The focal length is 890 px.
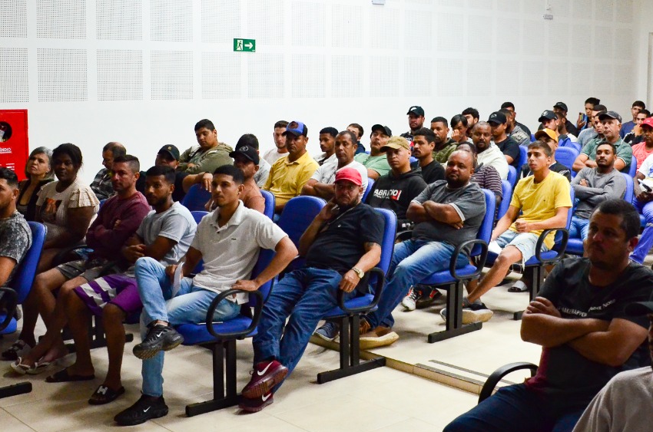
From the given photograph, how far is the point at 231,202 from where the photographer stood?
503 centimetres

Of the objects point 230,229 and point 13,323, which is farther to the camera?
point 13,323

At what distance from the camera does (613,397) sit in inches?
83.8

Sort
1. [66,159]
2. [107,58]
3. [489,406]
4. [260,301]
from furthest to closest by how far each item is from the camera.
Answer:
[107,58] > [66,159] > [260,301] > [489,406]

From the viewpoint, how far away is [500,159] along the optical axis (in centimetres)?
733

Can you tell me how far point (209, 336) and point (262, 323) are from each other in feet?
1.27

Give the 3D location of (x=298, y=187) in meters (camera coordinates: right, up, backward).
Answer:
(-0.23, 0.24, -7.46)

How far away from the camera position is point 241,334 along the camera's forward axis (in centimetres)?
487

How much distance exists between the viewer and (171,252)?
17.4 feet

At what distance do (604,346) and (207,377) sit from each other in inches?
123

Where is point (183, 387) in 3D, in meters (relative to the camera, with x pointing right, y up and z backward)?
(-0.82, -0.99, -5.30)

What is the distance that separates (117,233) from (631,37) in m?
11.9

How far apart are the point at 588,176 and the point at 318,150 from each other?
4.51m

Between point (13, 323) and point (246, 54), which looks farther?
point (246, 54)

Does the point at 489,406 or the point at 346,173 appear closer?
the point at 489,406

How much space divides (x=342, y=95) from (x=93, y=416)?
22.3 ft

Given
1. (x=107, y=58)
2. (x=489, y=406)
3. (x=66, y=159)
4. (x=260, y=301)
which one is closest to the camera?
(x=489, y=406)

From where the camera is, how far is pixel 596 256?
120 inches

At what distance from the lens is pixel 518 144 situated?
9.64 metres

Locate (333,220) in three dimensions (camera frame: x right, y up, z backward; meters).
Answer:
(0.04, -0.03, -5.49)

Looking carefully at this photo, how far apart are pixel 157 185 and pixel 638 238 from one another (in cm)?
308

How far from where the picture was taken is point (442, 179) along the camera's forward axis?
663 cm

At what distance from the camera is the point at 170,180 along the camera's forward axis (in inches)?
212
